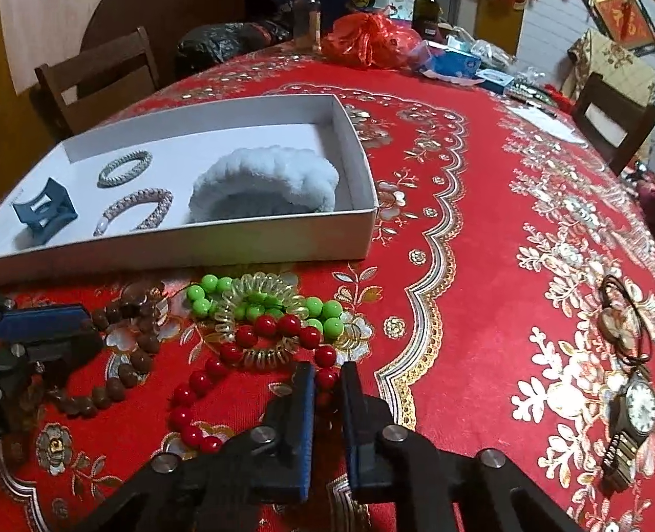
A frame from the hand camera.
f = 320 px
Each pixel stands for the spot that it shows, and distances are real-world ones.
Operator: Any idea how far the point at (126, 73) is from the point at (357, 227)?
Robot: approx. 1.017 m
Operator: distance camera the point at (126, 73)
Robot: approx. 0.697 m
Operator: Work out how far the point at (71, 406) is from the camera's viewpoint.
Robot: approx. 0.102 m
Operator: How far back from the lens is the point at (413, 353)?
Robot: approx. 0.138 m
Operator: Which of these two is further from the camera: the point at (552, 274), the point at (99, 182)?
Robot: the point at (99, 182)
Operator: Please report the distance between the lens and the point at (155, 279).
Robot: approx. 0.163 m
